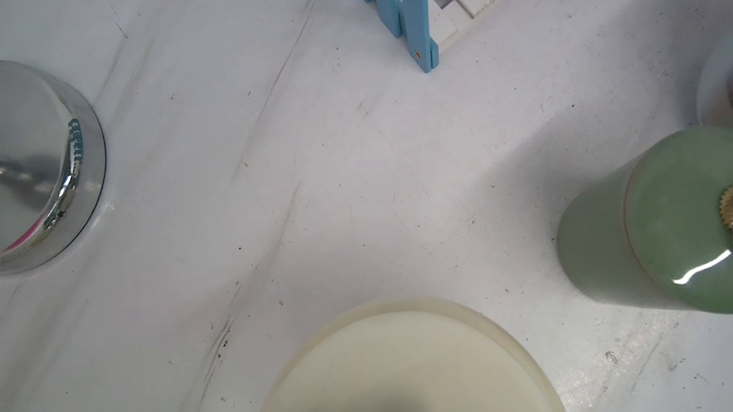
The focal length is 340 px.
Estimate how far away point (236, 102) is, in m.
0.25
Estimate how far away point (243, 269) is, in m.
0.24
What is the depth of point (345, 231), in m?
0.24
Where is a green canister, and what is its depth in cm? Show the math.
Pixel: (692, 232)
Endpoints: (680, 308), (693, 127)
Size in the image = √((693 - 680)² + (308 - 127)²) = 181 px
Actual size ≈ 7.3 cm
Distance = focal length · actual size / size in the image = 340 · 7.3 / 181 = 13.7 cm
